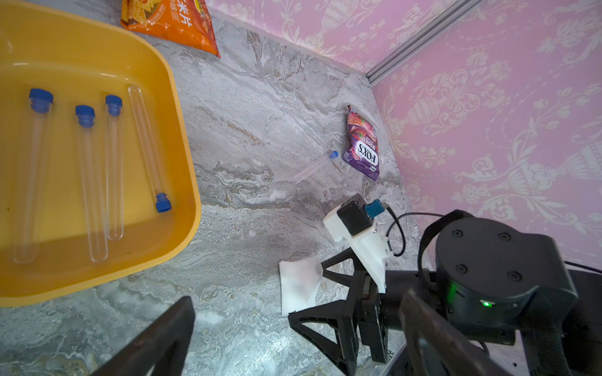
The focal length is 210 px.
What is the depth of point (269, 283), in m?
0.325
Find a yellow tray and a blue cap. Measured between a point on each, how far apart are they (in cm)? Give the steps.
Yellow tray: at (74, 56), depth: about 23.6 cm
Blue cap: at (164, 204), depth: about 25.2 cm
Gap in the image plane: about 18.2 cm
Depth gap = 25.2 - 23.6 = 1.6 cm
Distance = sqrt(gap in the image plane^2 + depth gap^2) = sqrt(18.2^2 + 1.6^2) = 18.3 cm
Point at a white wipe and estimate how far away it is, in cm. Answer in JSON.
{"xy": [299, 273], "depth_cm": 36.2}
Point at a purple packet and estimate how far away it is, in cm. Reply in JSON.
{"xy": [360, 155], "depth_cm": 54.1}
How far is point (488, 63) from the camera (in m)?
0.583
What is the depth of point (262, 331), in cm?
29.8
